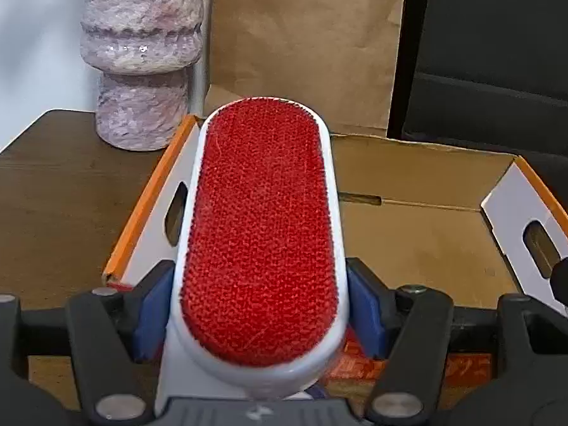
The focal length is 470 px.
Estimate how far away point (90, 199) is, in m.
0.423
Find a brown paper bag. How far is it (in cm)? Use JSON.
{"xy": [308, 16], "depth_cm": 47.2}
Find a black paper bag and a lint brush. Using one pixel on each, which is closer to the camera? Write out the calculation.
Black paper bag: pixel (517, 35), depth ≈ 41.4 cm
Lint brush: pixel (261, 237), depth ≈ 14.2 cm
Comparison: 14.2 < 41.4
Closer: lint brush
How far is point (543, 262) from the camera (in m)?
0.336
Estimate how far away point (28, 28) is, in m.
0.574
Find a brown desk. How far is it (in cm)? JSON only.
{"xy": [11, 212], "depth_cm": 39.2}
